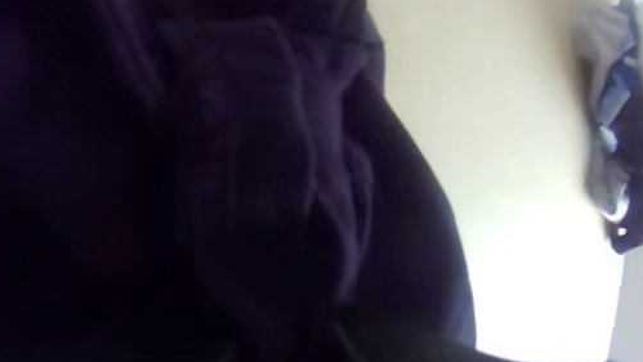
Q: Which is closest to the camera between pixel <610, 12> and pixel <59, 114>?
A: Pixel <59, 114>.
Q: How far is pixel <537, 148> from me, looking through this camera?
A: Around 373 millimetres.
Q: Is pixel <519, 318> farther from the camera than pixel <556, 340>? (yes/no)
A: No.
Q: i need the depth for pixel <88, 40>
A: Around 119 millimetres.
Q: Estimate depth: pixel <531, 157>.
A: Around 366 millimetres.
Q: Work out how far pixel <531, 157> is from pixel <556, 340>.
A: Around 239 millimetres.
